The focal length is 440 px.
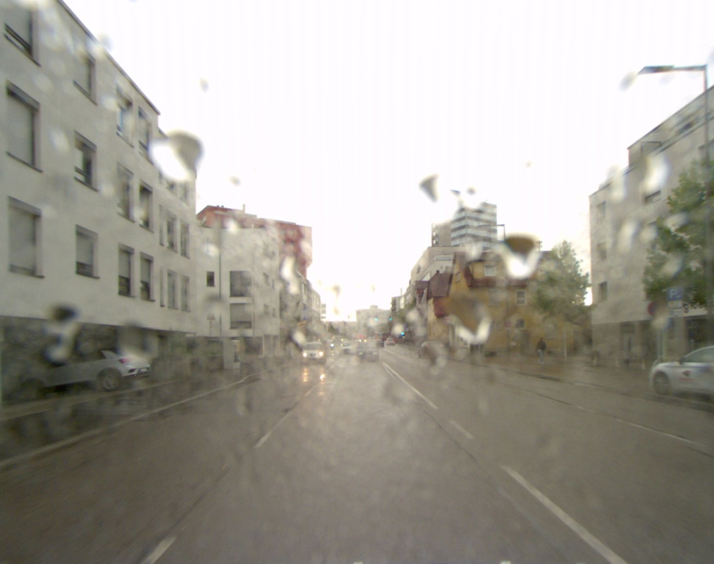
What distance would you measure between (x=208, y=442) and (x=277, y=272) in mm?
38239

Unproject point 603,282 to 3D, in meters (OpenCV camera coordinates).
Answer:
(18.85, 0.22, 33.61)

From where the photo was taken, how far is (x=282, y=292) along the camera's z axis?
163 ft

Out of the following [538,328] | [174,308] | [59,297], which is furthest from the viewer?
[538,328]

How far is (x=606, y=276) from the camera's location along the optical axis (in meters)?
32.7

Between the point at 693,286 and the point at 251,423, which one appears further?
the point at 693,286

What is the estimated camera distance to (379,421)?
8469mm

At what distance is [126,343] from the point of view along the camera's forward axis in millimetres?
18113

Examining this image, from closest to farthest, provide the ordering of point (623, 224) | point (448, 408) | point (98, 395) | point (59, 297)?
point (448, 408) < point (59, 297) < point (98, 395) < point (623, 224)

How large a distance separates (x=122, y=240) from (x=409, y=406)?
38.7 ft

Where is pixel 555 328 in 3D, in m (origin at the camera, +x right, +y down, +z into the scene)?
(19.21, 4.58, 42.03)

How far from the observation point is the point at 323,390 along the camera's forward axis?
562 inches

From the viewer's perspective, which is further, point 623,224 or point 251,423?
point 623,224

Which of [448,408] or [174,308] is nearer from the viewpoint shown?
[448,408]

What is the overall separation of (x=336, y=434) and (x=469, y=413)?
3.45 metres

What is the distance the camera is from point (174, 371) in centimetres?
1848

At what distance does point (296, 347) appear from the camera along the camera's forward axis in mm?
48588

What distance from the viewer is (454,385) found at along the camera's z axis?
1509 centimetres

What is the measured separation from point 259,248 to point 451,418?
32.2 m

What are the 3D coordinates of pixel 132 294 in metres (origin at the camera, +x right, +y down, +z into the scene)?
(-8.33, 0.52, 16.31)

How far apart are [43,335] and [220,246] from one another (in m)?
22.3

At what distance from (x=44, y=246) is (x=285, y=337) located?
36.5 metres

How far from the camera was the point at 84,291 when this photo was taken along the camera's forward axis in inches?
528
